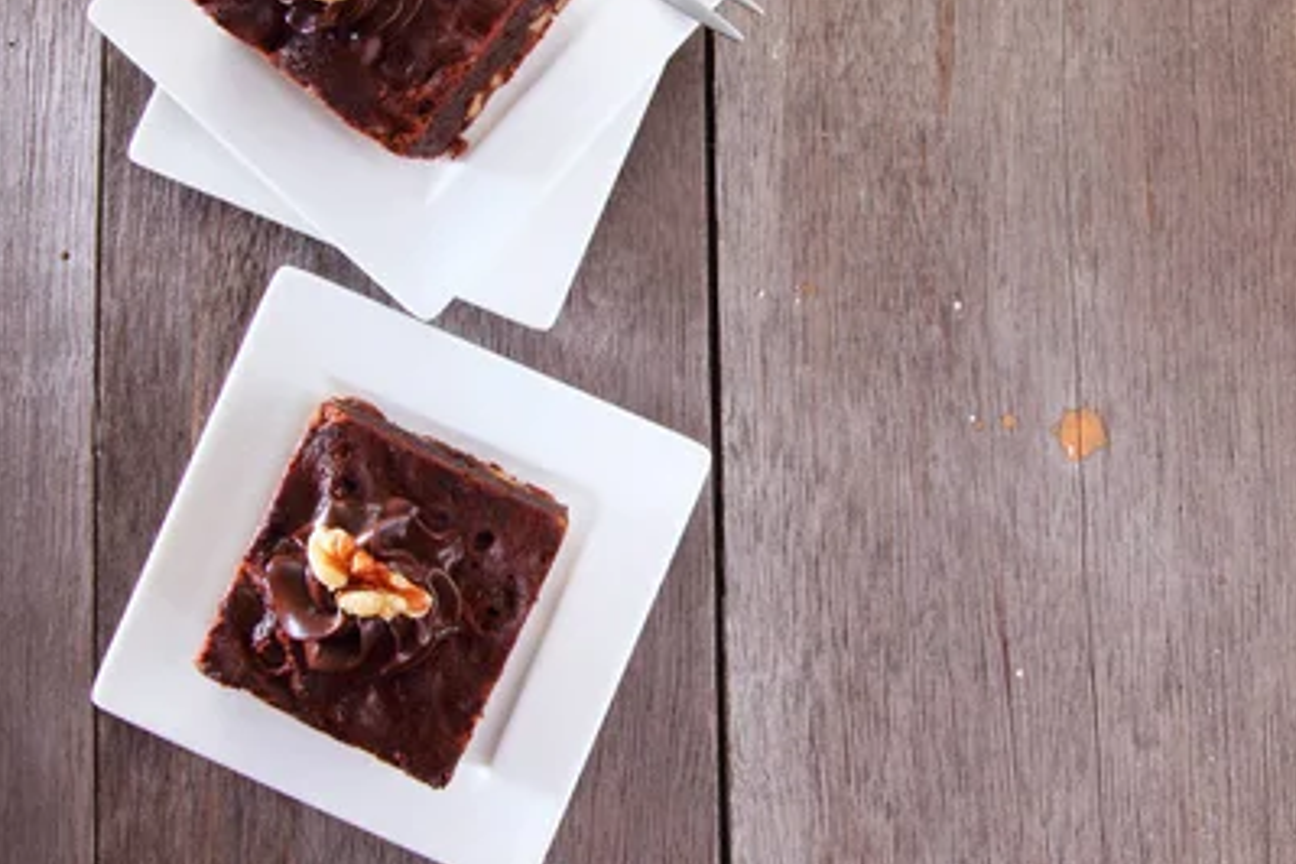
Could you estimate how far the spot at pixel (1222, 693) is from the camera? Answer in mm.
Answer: Maybe 602 mm.
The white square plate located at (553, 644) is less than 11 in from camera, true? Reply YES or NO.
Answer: NO.
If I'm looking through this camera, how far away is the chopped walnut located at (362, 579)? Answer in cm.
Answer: 53.4 cm.
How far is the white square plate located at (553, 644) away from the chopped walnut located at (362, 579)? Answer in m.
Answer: Around 0.062 m, point to point.
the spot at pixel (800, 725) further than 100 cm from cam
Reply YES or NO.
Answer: NO.
